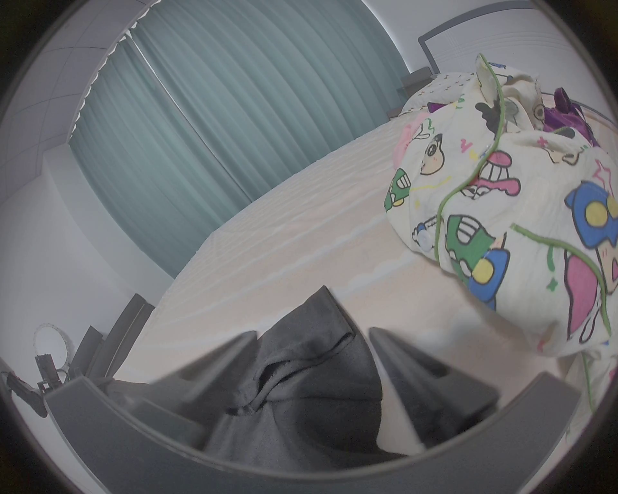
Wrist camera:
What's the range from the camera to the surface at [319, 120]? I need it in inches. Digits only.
41.7
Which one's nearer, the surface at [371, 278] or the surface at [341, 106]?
surface at [371, 278]
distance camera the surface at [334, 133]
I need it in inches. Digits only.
44.0
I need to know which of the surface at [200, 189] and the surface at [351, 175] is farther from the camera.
surface at [200, 189]
